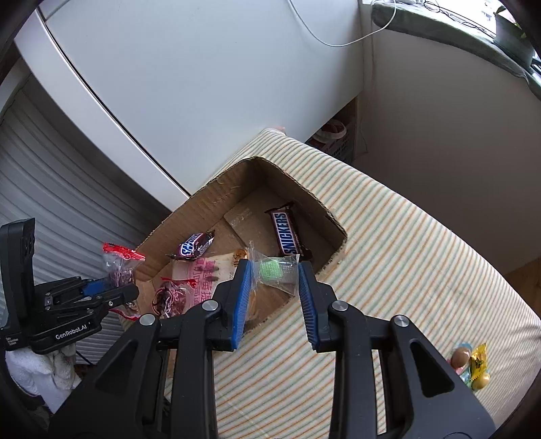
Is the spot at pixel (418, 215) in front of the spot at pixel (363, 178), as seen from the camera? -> Yes
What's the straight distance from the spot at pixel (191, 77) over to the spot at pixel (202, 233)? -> 8.9 in
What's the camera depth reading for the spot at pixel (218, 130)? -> 12.6 in
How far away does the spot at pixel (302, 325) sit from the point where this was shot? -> 8.2 in
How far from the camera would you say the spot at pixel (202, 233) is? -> 11.5 in
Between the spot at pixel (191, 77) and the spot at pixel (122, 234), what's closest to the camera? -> The spot at pixel (191, 77)
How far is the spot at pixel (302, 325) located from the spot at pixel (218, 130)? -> 12.3 in
